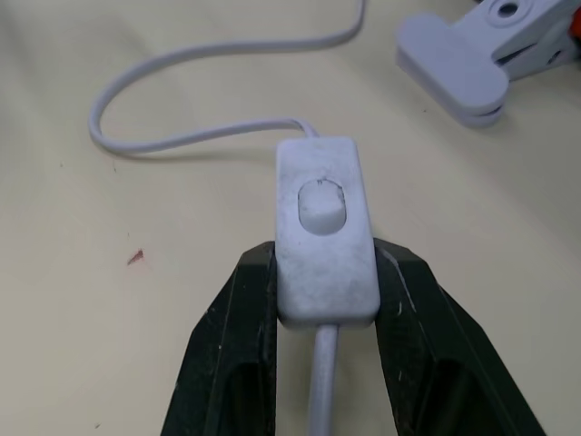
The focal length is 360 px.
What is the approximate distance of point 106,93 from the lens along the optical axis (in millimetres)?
188

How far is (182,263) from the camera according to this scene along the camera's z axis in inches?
5.47

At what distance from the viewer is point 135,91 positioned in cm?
19.1

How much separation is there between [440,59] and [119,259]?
0.609ft

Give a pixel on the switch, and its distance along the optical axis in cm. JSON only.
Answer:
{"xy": [323, 227], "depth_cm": 8.7}

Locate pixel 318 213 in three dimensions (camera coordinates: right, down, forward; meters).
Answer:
(0.008, -0.001, 0.087)

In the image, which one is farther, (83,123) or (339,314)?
(83,123)

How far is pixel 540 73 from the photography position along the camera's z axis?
8.09 inches

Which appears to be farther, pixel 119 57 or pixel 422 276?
pixel 119 57

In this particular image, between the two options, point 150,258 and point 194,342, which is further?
point 150,258

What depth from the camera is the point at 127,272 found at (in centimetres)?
13.7

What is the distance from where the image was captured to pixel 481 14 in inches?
7.10

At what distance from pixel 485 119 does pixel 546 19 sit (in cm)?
5.0

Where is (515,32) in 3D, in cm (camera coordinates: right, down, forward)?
(10.9, -8.8, 16.8)

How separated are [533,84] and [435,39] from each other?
65mm

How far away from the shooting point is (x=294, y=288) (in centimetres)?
8.1

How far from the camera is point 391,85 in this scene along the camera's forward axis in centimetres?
20.0
